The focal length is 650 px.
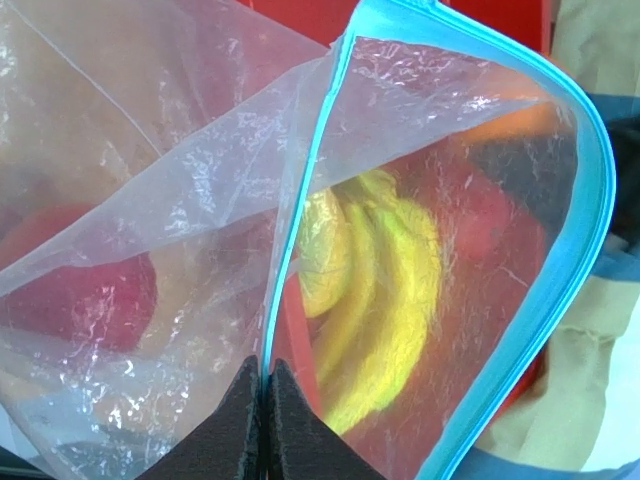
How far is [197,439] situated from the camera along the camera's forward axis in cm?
9.4

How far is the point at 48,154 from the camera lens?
0.946 ft

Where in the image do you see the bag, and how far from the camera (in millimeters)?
(70, 147), 291 millimeters

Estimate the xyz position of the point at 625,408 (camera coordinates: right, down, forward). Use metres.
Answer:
(0.294, 0.164, 0.638)

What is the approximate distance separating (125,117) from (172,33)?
4.5cm

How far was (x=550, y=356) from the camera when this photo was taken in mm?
604

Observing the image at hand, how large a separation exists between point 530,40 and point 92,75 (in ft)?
1.101

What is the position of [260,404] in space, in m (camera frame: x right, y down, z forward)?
(-0.011, 0.030, 0.116)

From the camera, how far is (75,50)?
29.1 centimetres

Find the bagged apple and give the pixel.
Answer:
[78,297]

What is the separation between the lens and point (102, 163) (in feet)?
0.967

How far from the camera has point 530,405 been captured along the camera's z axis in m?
0.589

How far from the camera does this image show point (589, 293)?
1.973ft

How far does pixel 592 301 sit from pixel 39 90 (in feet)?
1.653

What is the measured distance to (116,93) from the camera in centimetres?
29.7
